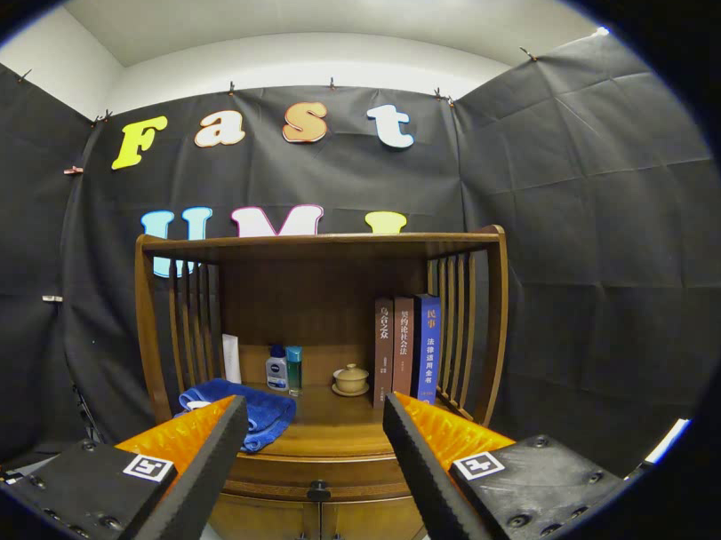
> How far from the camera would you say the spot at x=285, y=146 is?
45.3 inches
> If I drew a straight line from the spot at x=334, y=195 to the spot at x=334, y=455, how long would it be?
41.1 inches
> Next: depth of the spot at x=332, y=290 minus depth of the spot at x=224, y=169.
-14.9 inches
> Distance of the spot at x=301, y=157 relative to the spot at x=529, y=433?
61.9 inches
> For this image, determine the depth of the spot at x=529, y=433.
30.1 inches
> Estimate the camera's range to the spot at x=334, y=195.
45.4 inches
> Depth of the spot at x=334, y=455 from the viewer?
14.3 inches
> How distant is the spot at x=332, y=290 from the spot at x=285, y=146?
33.5 inches
